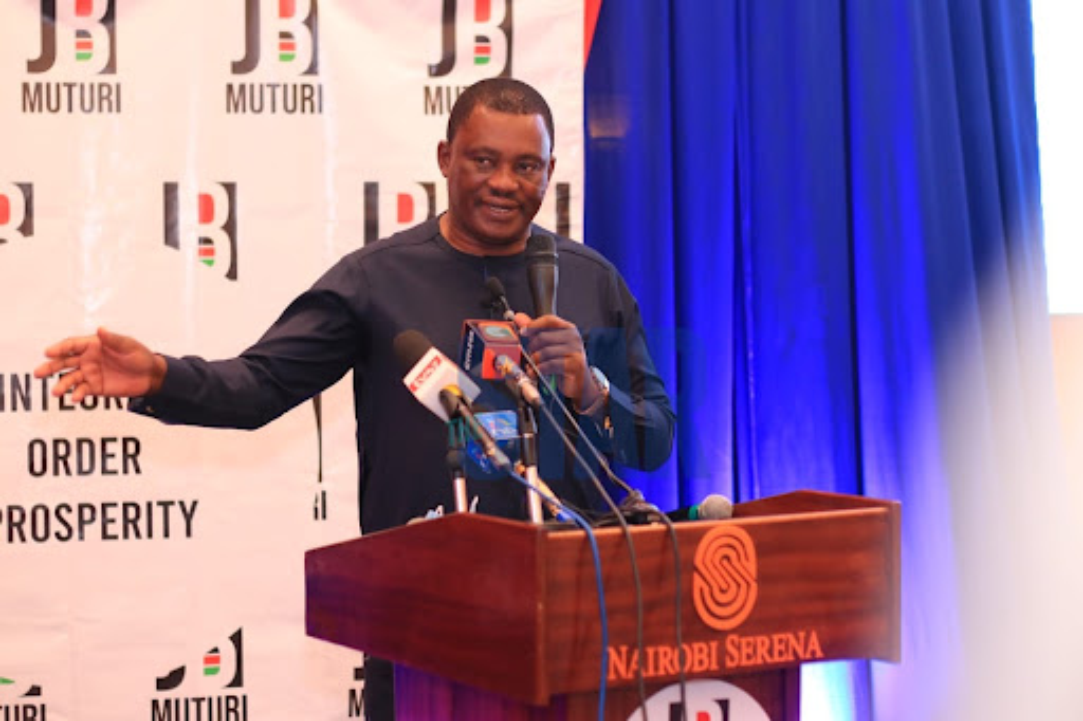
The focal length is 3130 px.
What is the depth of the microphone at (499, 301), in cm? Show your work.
Edge pixels: (489, 276), (509, 321)
Actual span parallel to the image plane ≈ 6.4 cm
Apparent span = sqrt((509 - 489)^2 + (321 - 276)^2) = 49 px
Distance = focal length * actual span / apparent span = 3130 * 6.4 / 49 = 408.8 cm
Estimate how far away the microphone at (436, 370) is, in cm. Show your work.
Edge pixels: (400, 333), (470, 402)
Actual span parallel to the image plane ≈ 12.2 cm
Apparent span = sqrt((470 - 400)^2 + (402 - 333)^2) = 98 px
Distance = focal length * actual span / apparent span = 3130 * 12.2 / 98 = 389.7 cm
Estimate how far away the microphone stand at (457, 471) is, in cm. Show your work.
Edge pixels: (453, 418), (459, 512)
Actual span parallel to the image plane ≈ 11.6 cm
Apparent span = sqrt((459 - 453)^2 + (512 - 418)^2) = 94 px
Distance = focal length * actual span / apparent span = 3130 * 11.6 / 94 = 386.3 cm
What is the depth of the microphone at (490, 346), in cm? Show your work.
Edge pixels: (460, 350), (523, 350)
Actual span parallel to the image plane ≈ 7.9 cm
Apparent span = 523 - 460 = 63 px
Distance = focal length * actual span / apparent span = 3130 * 7.9 / 63 = 392.5 cm
